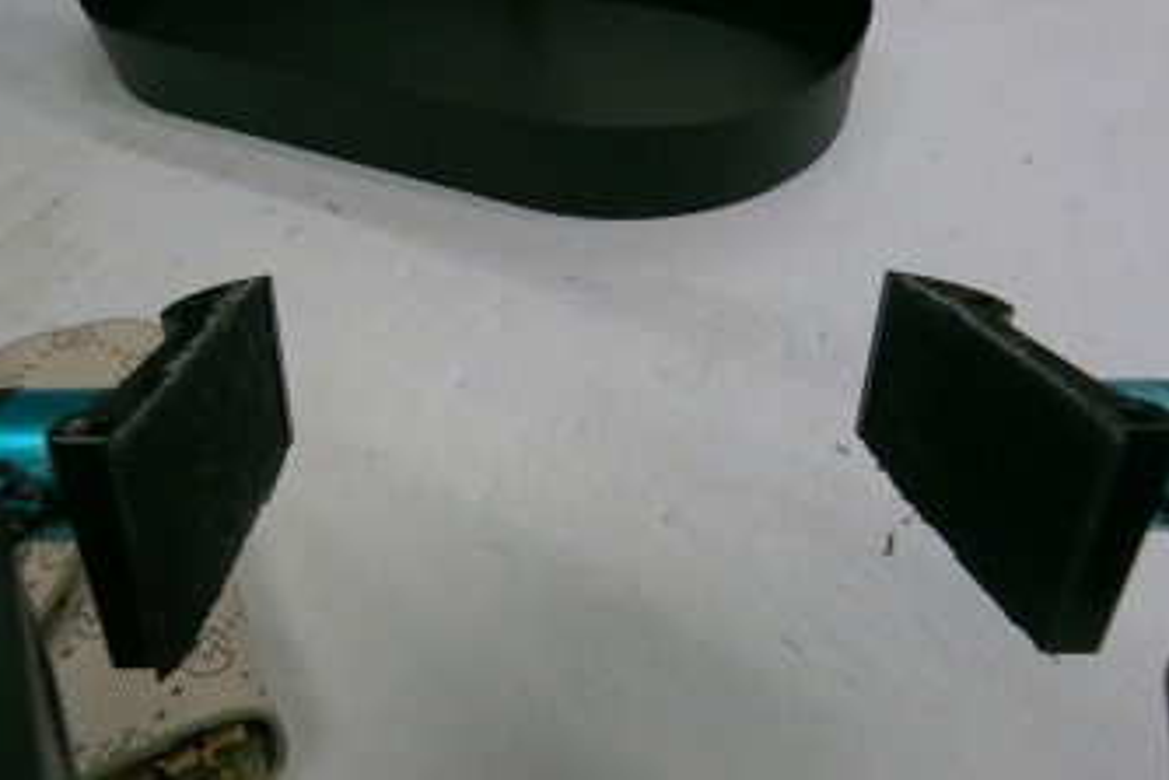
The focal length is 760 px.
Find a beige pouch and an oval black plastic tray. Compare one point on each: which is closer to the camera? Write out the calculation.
Beige pouch: at (187, 725), depth ≈ 11.1 cm
Oval black plastic tray: at (572, 78), depth ≈ 27.0 cm
Depths: 11.1 < 27.0
Closer: beige pouch
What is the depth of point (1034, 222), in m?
0.203
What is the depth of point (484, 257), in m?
0.210
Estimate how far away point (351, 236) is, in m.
0.220
